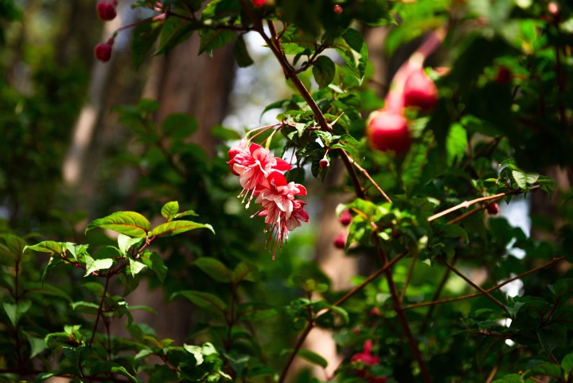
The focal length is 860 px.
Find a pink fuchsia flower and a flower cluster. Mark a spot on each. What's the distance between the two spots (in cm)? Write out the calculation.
Pink fuchsia flower: pixel (281, 208), depth ≈ 56.9 cm
Flower cluster: pixel (268, 189), depth ≈ 57.9 cm
Gap across the image ≈ 1.5 cm
Depth gap = 57.9 - 56.9 = 1.0 cm
Total distance = √(gap across the image² + depth gap²) = √(1.5² + 1.0²) = 1.8 cm
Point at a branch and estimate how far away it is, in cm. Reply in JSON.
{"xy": [301, 87], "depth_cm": 56.5}
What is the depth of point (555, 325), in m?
0.613
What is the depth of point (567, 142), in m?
0.458
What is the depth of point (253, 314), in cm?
73.0
